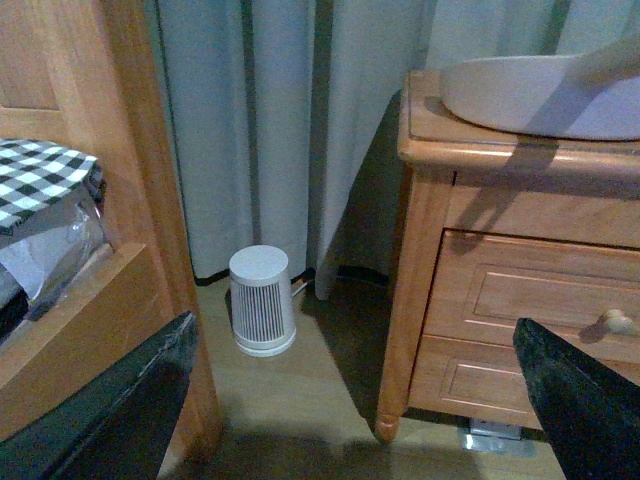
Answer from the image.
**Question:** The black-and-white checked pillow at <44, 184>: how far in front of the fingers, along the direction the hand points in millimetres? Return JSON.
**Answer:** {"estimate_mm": 193}

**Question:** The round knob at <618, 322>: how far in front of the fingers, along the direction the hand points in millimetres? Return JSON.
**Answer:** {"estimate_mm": 239}

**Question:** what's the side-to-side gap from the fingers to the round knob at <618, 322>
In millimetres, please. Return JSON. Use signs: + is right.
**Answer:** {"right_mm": 304}

